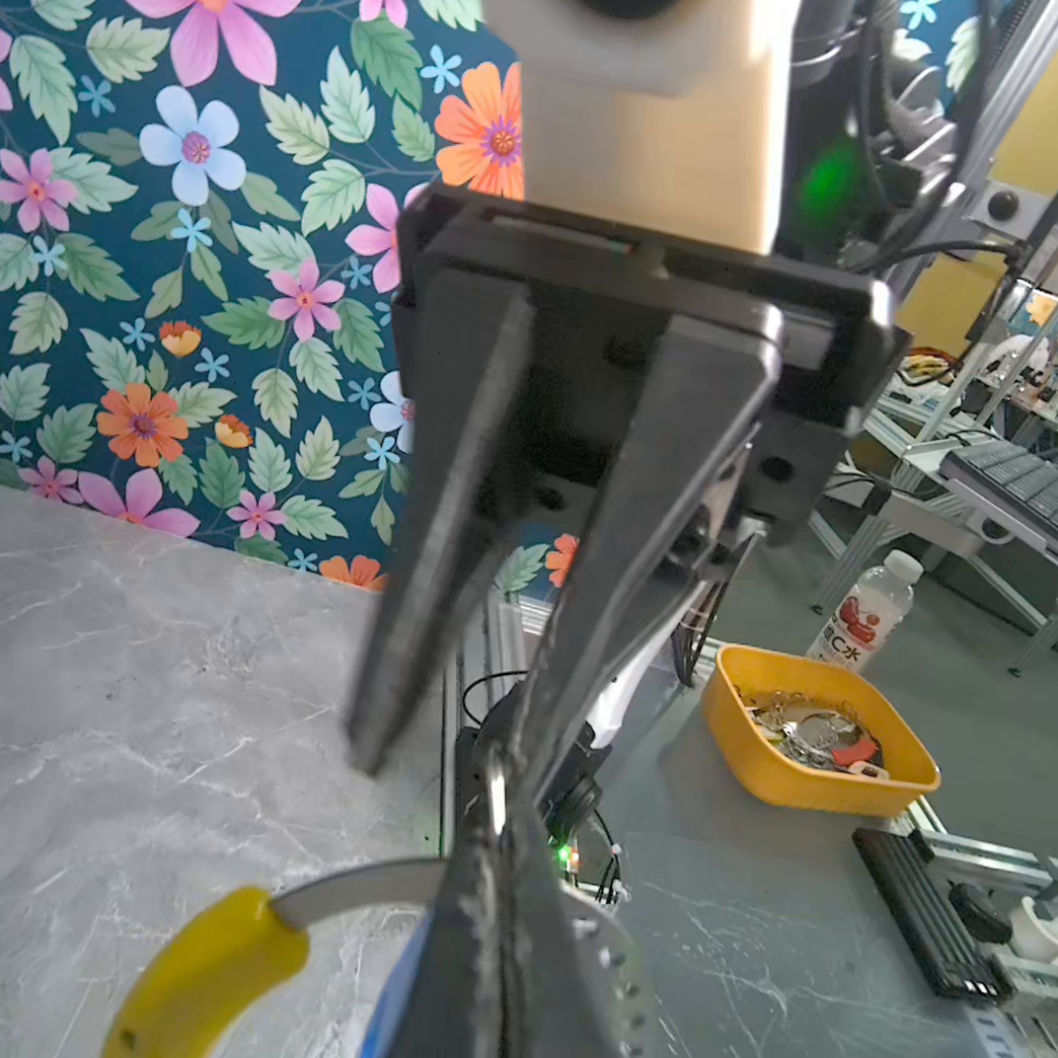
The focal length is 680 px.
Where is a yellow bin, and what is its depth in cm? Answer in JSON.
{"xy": [825, 684], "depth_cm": 82.7}
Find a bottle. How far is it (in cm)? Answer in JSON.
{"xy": [873, 608], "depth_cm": 86.4}
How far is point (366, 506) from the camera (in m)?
0.766
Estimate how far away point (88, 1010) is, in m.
0.364
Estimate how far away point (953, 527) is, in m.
0.742
